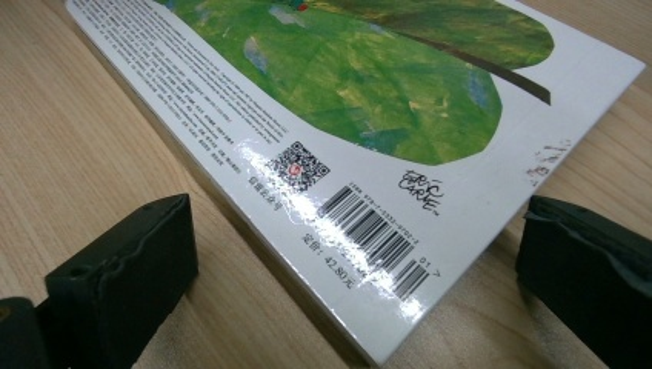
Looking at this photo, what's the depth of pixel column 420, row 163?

4.0 in

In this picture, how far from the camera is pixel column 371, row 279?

3.4 in

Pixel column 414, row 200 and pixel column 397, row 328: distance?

1.4 in

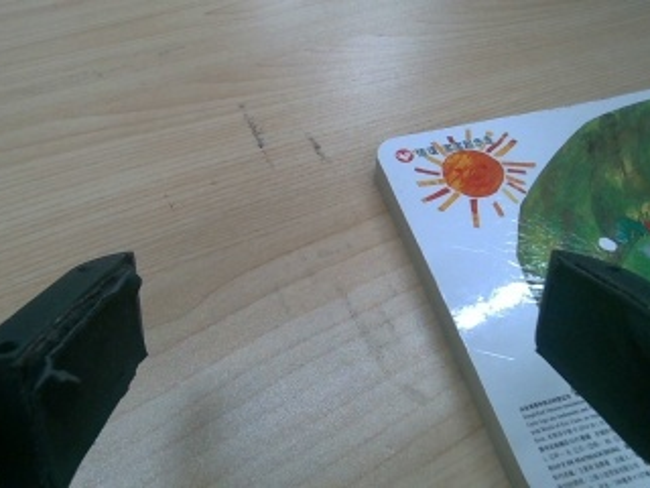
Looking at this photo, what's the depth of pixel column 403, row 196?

6.3 in

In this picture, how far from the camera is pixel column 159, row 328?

5.4 in

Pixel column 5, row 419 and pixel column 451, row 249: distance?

5.0 in

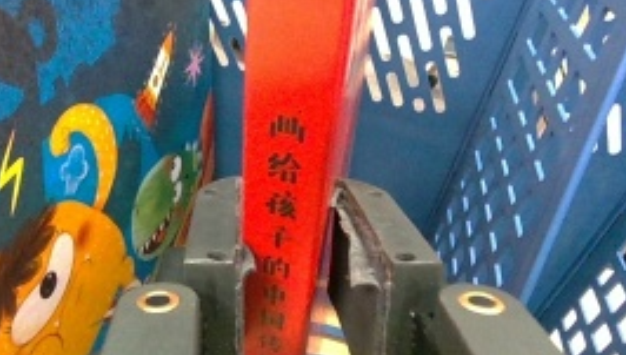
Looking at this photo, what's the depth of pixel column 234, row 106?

11.1 in

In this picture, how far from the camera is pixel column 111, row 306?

7.5 in

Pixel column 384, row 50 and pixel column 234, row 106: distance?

3.4 in

